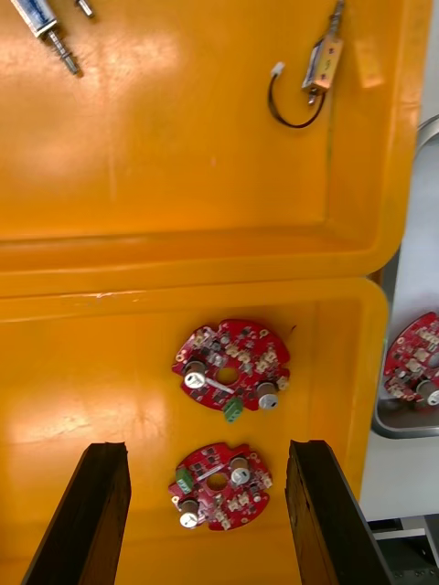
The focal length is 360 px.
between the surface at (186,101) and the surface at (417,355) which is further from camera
surface at (417,355)
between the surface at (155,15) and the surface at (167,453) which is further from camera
surface at (167,453)
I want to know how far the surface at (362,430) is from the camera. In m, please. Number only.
0.252
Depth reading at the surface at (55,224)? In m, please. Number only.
0.250
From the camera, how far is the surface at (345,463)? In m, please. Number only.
0.262
